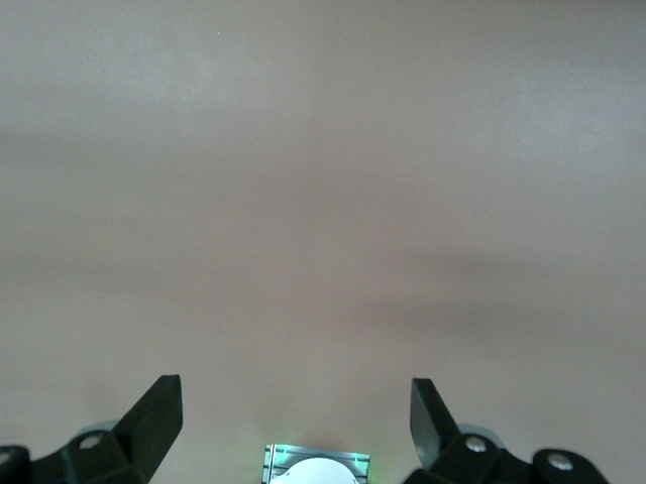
Determine whether point (x=492, y=23) or point (x=208, y=311) is closer to the camera. Answer: Looks like point (x=492, y=23).
Estimate how far point (x=18, y=372) lies from point (x=469, y=254) in the physical scene. Use mm. Answer: Estimated: 806 mm.
What is the distance between the camera and point (x=469, y=254)? Use mm. Answer: That's 626 mm.
Who is nearer to the camera, point (x=18, y=372) or point (x=432, y=50)? Answer: Point (x=432, y=50), it seems.
